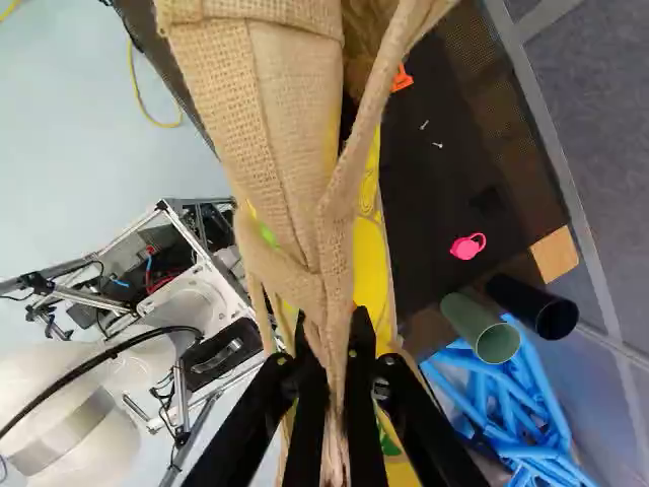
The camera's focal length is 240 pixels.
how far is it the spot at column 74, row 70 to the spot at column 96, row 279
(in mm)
937 mm

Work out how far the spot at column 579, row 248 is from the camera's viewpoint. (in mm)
593 mm

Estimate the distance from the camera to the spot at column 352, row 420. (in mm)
93 mm

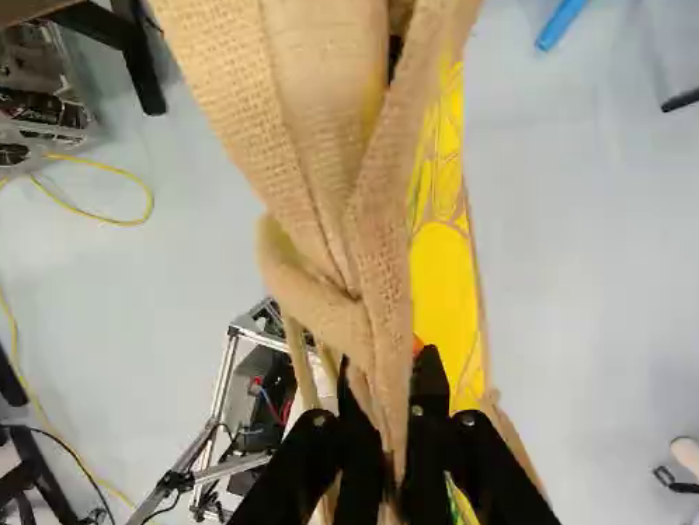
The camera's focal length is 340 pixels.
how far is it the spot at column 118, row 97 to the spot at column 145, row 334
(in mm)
830 mm

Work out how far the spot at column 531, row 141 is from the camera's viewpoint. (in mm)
999 mm

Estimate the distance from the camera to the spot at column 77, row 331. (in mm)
1426 mm

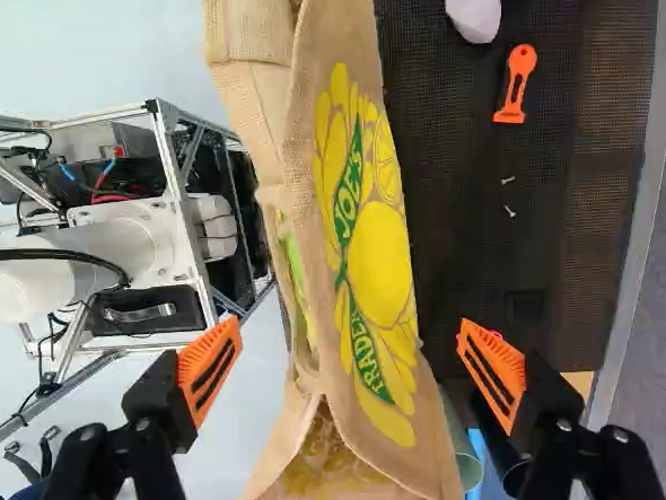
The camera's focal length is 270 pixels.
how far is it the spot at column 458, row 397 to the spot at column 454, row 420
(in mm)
105 mm

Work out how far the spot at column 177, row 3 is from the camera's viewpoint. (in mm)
942 mm

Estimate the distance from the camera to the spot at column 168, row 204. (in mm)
570 mm

